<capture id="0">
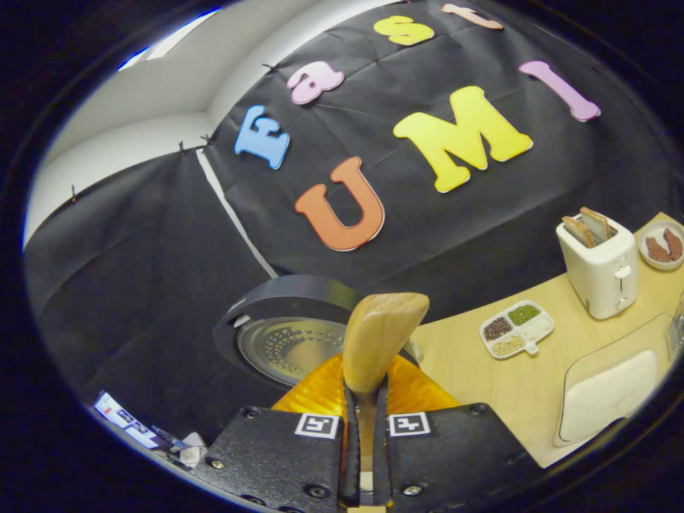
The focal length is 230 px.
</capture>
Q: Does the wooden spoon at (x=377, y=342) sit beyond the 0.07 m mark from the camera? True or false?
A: True.
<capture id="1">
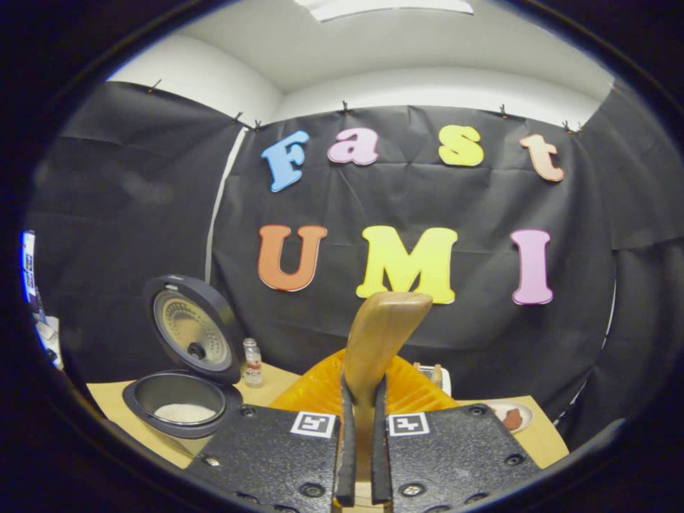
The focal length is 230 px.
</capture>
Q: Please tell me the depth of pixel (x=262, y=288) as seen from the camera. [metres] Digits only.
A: 0.921
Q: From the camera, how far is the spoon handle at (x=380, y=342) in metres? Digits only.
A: 0.092
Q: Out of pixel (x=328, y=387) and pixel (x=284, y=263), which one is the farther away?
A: pixel (x=284, y=263)
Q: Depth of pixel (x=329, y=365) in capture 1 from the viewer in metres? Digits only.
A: 0.117
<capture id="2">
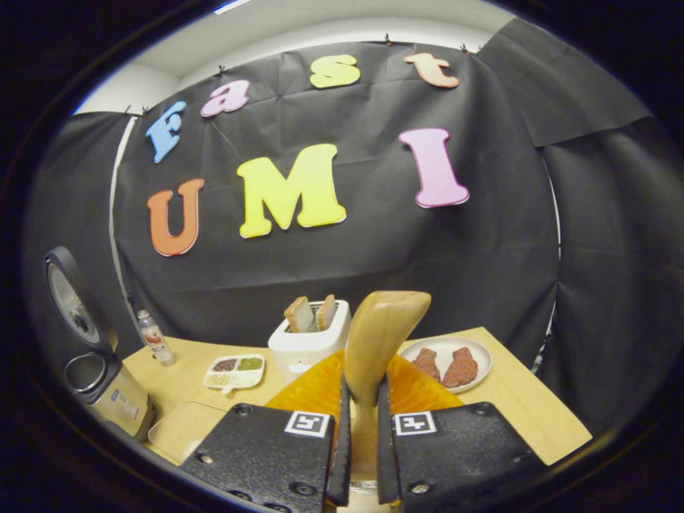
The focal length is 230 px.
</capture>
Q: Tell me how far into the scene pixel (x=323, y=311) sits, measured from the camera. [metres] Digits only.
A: 0.400
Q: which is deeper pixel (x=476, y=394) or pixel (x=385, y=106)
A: pixel (x=385, y=106)
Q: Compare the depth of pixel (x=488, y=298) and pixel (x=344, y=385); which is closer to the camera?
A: pixel (x=344, y=385)
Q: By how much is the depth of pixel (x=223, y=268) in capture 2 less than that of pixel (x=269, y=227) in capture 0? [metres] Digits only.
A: 0.196
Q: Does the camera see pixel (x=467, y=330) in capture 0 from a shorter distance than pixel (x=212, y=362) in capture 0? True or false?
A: True.
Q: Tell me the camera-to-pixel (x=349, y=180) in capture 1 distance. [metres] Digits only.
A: 0.939
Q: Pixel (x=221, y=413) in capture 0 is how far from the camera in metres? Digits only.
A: 0.644
